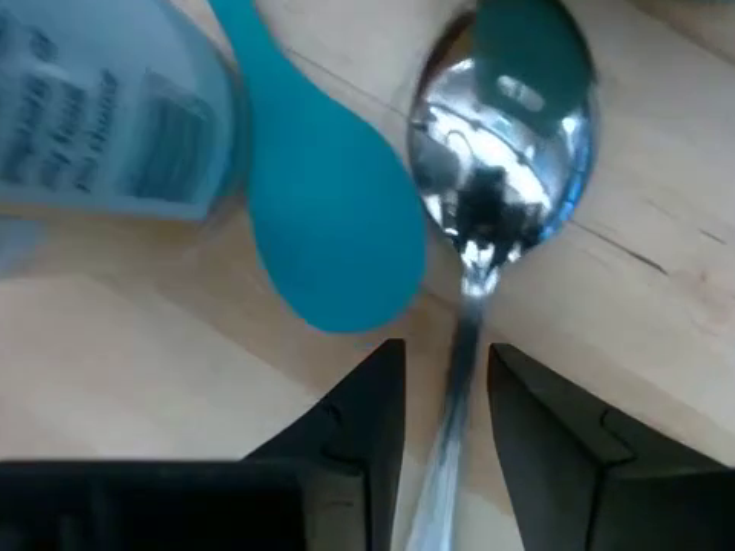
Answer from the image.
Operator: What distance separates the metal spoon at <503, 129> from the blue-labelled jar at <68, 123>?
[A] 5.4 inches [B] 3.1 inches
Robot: B
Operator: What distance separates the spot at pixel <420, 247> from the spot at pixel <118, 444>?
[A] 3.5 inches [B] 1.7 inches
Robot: A
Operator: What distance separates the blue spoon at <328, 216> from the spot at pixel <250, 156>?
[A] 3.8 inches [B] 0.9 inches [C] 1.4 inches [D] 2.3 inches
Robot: B
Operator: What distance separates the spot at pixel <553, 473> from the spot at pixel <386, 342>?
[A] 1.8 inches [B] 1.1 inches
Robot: A
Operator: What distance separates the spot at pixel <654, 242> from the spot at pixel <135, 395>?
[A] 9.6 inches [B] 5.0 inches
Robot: B
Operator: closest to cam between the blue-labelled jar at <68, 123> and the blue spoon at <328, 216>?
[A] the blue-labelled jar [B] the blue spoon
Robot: A
